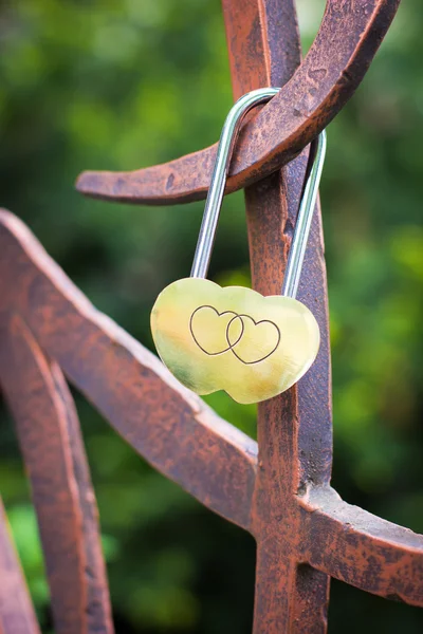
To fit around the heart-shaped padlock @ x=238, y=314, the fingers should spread 4.9 centimeters.
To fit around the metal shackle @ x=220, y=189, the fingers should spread 3.6 centimeters.
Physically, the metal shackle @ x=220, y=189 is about 6.8 centimeters in length.
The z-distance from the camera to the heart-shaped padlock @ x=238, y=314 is 34.6 centimeters.
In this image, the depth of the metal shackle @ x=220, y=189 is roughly 36.1 centimeters.
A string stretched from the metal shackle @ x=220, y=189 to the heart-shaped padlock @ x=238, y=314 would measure 4.4 centimeters.
